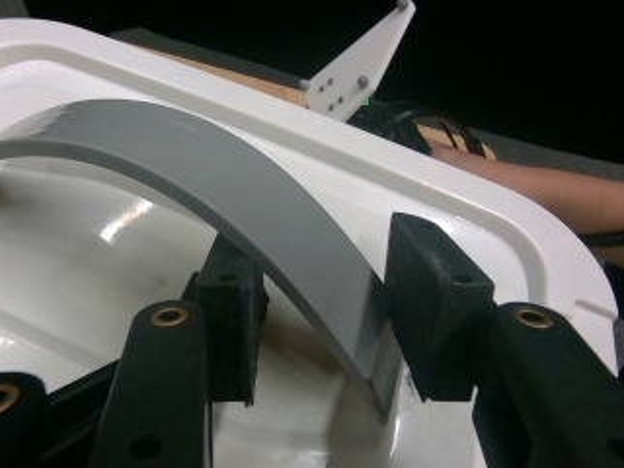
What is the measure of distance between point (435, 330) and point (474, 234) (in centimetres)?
8.3

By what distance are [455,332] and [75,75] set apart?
16.0 cm

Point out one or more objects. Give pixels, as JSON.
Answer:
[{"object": "grey arched handle", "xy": [195, 184]}]

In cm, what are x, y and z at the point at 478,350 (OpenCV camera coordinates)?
(2.9, 2.1, 7.7)

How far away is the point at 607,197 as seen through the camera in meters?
0.334

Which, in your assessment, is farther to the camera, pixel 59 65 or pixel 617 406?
pixel 59 65

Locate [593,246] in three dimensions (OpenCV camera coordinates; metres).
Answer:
(0.227, 0.010, 0.354)

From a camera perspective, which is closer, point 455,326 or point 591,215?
point 455,326

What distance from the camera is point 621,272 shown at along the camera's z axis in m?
0.380

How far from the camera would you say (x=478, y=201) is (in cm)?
15.0

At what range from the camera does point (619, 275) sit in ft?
1.239

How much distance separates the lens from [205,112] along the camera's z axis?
0.157 metres

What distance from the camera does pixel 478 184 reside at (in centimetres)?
15.9

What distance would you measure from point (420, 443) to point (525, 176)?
293 mm

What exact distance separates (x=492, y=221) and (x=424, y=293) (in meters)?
0.081

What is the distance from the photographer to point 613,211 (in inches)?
13.19

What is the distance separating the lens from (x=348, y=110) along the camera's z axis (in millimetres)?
259
